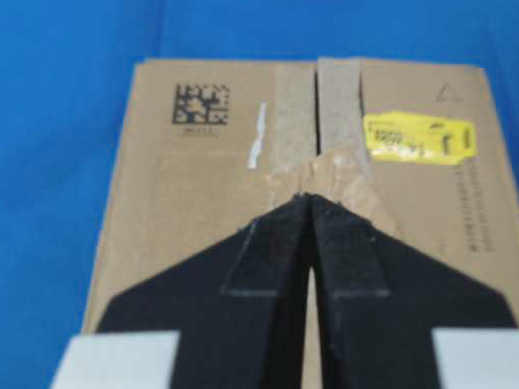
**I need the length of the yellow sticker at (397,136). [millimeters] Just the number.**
61

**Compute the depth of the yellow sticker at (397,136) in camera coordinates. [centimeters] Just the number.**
35.3

